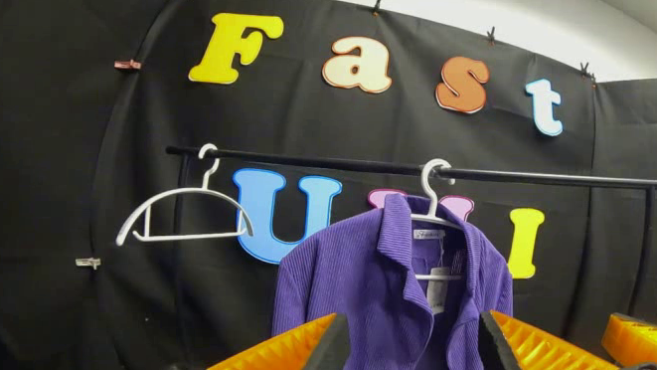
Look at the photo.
- Estimate the distance between the camera and the black rail seen at column 556, row 178. Measure in inches. Format: JSON
- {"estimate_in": 13.9}
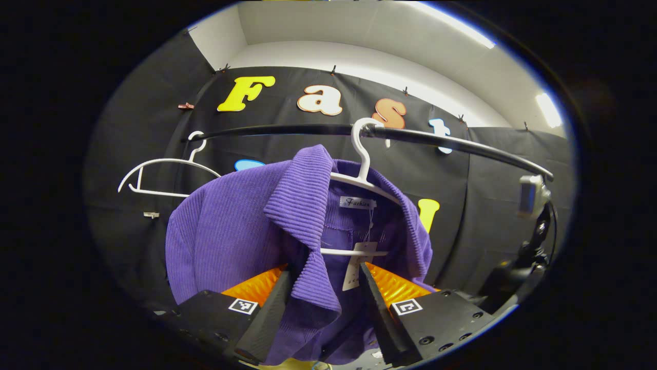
- Estimate the distance between the camera and the purple ribbed jacket seen at column 231, row 231. Measure in inches. Format: JSON
- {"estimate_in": 5.0}
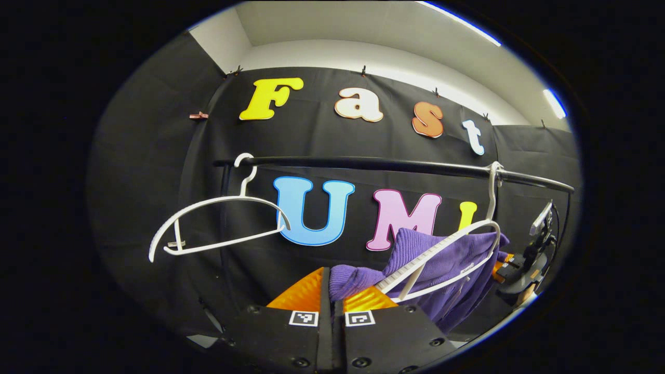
- Estimate the distance between the camera and the purple ribbed knit garment seen at column 441, row 265. Measure in inches. Format: JSON
- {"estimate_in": 5.5}
